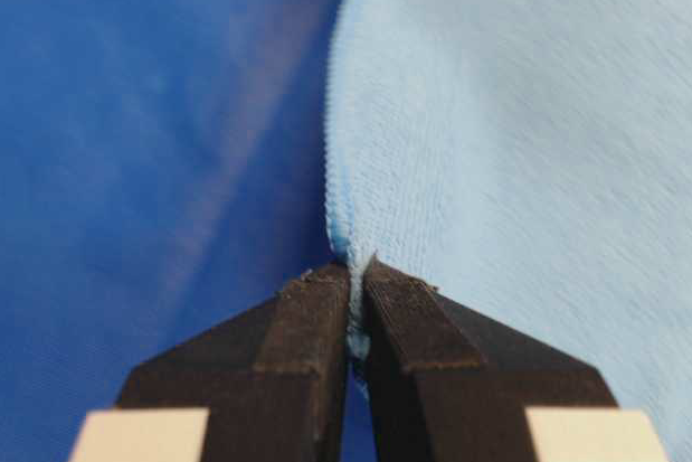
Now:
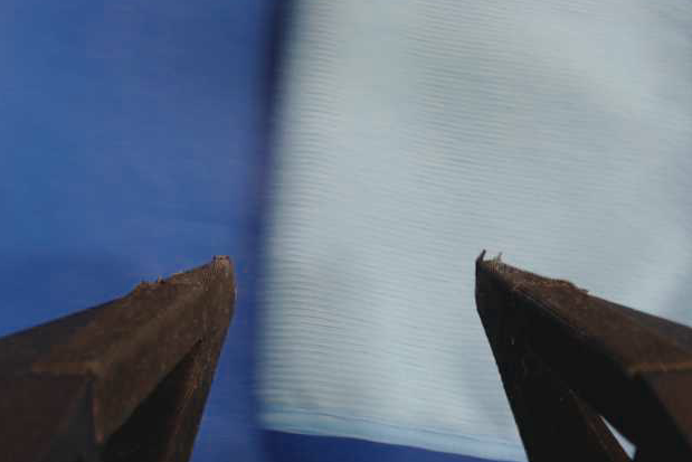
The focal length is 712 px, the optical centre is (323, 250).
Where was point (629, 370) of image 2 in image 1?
on the gripper
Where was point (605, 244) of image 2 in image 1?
out of view
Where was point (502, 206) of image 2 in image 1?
out of view
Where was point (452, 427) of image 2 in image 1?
out of view
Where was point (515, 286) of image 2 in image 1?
on the gripper
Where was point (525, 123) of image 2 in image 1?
out of view
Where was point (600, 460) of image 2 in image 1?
on the gripper
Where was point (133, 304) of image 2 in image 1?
on the gripper
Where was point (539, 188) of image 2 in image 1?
out of view
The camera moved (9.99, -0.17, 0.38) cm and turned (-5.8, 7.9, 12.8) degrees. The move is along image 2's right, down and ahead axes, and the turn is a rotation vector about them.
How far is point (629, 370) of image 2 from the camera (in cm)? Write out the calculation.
Same point in image 1: it moves with the camera, so can't triangulate
Estimated depth ~ 8.7 cm
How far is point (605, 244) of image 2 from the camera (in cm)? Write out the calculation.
Same point in image 1: out of view, so can't triangulate
Estimated depth ~ 21.9 cm
